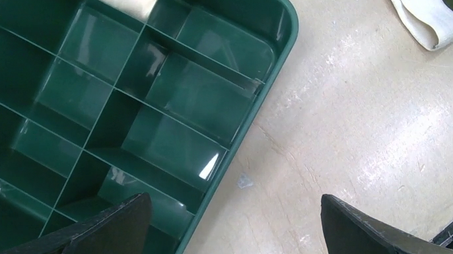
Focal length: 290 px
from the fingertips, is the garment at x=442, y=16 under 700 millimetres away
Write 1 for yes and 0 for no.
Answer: 1
